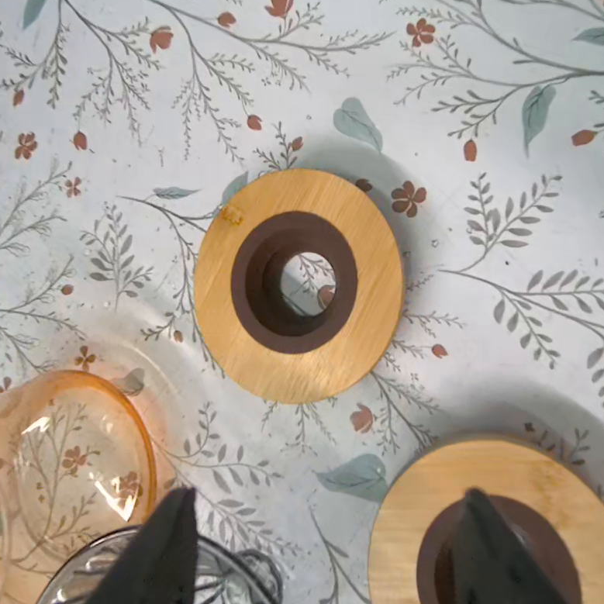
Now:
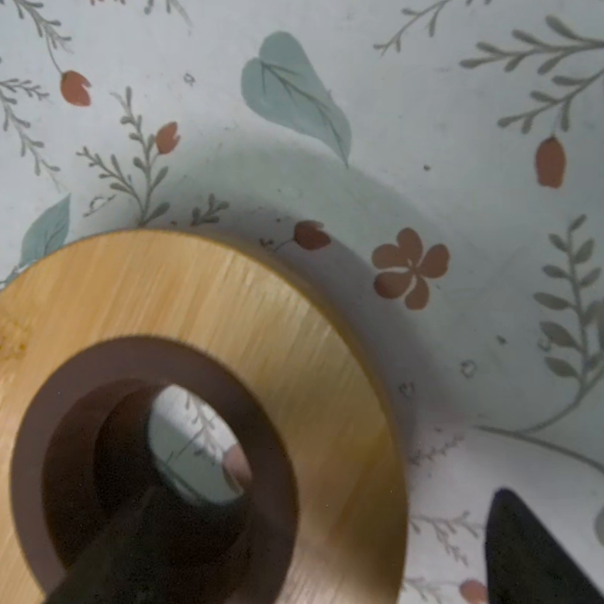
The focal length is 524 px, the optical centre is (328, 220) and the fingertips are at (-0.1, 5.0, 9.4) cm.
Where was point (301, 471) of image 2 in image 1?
[359, 261]
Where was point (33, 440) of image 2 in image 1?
[242, 259]
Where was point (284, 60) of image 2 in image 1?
[353, 109]
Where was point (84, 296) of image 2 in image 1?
[269, 195]
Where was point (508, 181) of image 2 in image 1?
[452, 159]
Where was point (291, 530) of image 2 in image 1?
[354, 289]
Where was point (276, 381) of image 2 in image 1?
[350, 227]
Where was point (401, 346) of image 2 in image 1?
[404, 233]
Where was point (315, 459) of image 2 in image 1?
[365, 255]
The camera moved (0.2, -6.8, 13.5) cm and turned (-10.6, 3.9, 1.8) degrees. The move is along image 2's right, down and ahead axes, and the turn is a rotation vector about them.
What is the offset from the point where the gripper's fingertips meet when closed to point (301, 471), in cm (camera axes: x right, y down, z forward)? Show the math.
Match in image 1: (359, 261)
Lens distortion: small
Without the rotation = (359, 261) rotated by (10.6, -3.9, -1.8) degrees = (323, 163)
Disparity in y = 163 - 471 = -308 px
Pixels from centre = 163 - 220 = -57 px
Depth = (focal length * move down - pixels from centre * move ahead) / disparity = (524 * (-6.8) - (-57) * 13.5) / (-308) = (-3563.2 - (-769.5)) / (-308) = -2793.7 / (-308) = 9.1 cm
Right of the camera ≈ -0.5 cm
Down from the camera ≈ 4.1 cm
Offset = (right, down, depth) - fingertips = (-0.5, 4.1, 9.1) - (-0.1, 5.0, 9.4) = (-0.4, -0.9, -0.3) cm
Would closing now pinch that exact spot? maybe
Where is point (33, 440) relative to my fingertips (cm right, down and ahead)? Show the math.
Match in image 1: (242, 259)
Lens distortion: small
Without the rotation = (242, 259) rotated by (10.6, -3.9, -1.8) degrees = (204, 165)
Disparity in y = 165 - 440 = -275 px
Pixels from centre = 165 - 220 = -55 px
Depth = (focal length * move down - pixels from centre * move ahead) / disparity = (524 * (-6.8) - (-55) * 13.5) / (-275) = (-3563.2 - (-742.5)) / (-275) = -2820.7 / (-275) = 10.3 cm
Right of the camera ≈ -5.8 cm
Down from the camera ≈ 4.1 cm
Offset = (right, down, depth) - fingertips = (-5.8, 4.1, 10.3) - (-0.1, 5.0, 9.4) = (-5.7, -0.9, 0.9) cm
Would closing now pinch that exact spot? no
